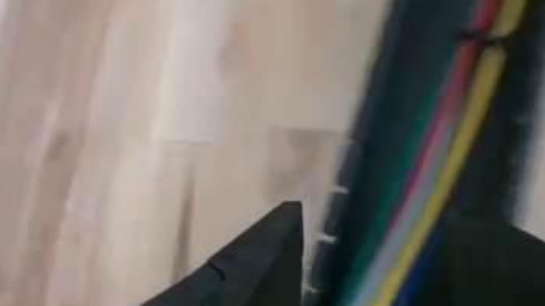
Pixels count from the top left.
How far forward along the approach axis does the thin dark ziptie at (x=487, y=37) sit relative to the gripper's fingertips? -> It's 91 mm.
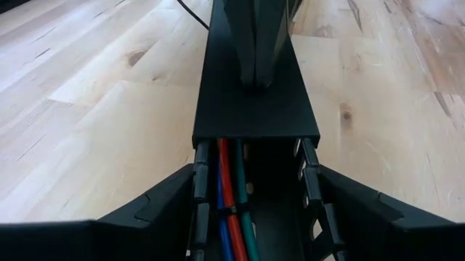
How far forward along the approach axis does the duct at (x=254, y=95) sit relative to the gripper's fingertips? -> It's 20 mm.
